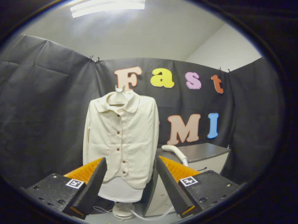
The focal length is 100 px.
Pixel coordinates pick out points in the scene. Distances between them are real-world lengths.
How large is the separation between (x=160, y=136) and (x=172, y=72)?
2.430 ft

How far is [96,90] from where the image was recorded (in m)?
0.86

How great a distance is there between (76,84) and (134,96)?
509 millimetres

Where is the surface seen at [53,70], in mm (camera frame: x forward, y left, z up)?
(383, 601, 327)

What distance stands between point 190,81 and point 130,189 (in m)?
1.18

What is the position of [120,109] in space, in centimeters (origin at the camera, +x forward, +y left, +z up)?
(51.7, 14.8, 1.7)

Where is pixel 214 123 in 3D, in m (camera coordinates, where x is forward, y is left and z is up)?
(0.957, -0.730, -0.131)

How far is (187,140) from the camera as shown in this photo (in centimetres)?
89.6

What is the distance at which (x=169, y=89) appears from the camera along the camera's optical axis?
0.95 meters

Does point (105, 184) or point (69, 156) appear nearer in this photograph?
point (105, 184)

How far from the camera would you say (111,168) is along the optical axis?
43.3 cm

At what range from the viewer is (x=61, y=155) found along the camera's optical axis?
396 millimetres

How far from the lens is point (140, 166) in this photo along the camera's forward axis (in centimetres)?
44.8

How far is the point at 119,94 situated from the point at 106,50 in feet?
6.98

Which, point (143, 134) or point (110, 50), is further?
point (110, 50)

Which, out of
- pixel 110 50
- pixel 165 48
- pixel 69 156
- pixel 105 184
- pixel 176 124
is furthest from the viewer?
pixel 165 48

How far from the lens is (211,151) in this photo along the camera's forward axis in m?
0.53

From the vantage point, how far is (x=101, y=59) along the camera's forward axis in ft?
3.44

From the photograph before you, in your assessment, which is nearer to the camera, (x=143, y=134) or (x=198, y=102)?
(x=143, y=134)

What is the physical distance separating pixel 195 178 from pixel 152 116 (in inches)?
18.34

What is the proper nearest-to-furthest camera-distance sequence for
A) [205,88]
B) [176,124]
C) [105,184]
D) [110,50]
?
[105,184]
[176,124]
[205,88]
[110,50]

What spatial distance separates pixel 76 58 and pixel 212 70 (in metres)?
1.55

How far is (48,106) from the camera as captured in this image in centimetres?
37.3
